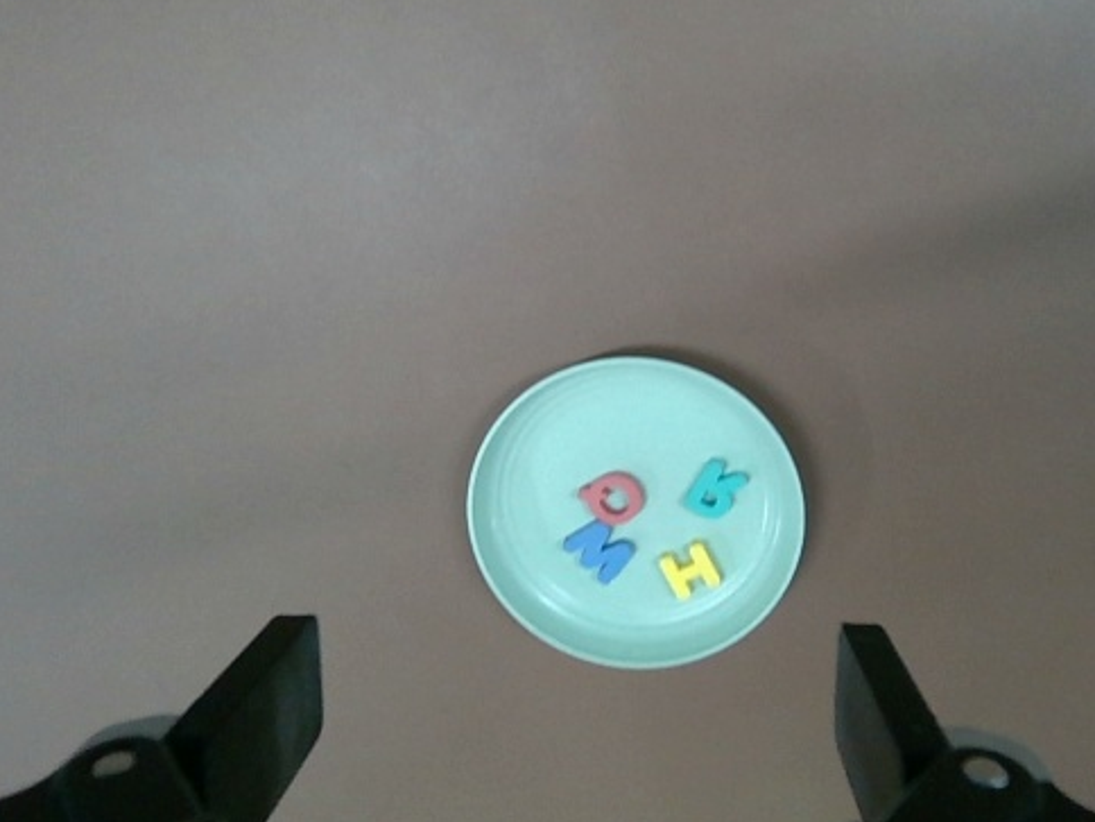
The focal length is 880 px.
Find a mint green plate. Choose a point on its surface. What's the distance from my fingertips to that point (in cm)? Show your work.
Where the fingertips would meet: at (581, 667), depth ≈ 16.4 cm
Mint green plate: at (645, 417), depth ≈ 52.6 cm
Ahead = object depth - fingertip depth = 52.6 - 16.4 = 36.2 cm
Right of the fingertips ≈ 1.6 cm
Down from the fingertips ≈ -1.3 cm
Distance = √(ahead² + right² + down²) = √(36.2² + 1.6² + (-1.3)²) = 36.3 cm
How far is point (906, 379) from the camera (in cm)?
51.5
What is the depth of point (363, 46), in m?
0.487
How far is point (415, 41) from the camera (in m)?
0.485
